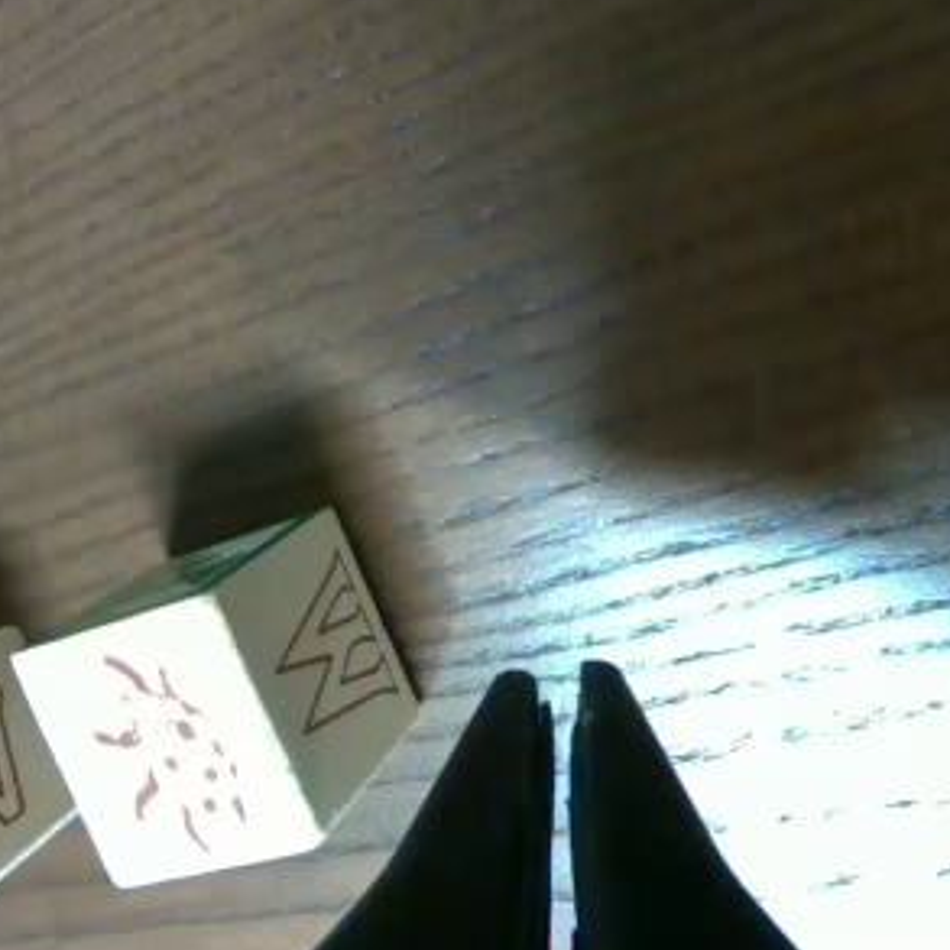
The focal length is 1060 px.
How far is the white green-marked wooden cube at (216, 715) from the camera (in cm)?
11.9
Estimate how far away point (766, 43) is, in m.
0.109
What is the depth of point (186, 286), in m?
0.135
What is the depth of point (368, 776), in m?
0.122
